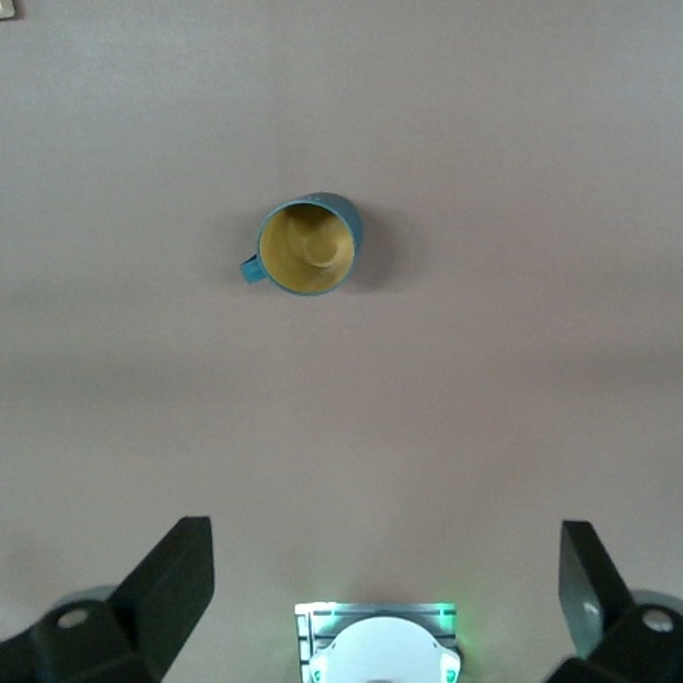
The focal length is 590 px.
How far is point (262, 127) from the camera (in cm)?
55.0
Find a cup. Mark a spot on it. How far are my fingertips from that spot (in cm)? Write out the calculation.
Where the fingertips would meet: pixel (392, 533), depth ≈ 16.4 cm
Cup: pixel (310, 239), depth ≈ 58.2 cm
Forward = object depth − fingertip depth = 58.2 − 16.4 = 41.8 cm
Right of the fingertips ≈ -10.8 cm
Down from the fingertips ≈ -13.8 cm
Straight-line distance = √(forward² + right² + down²) = √(41.8² + (-10.8)² + (-13.8)²) = 45.3 cm
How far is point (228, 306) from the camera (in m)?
0.604
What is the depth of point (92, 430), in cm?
64.5
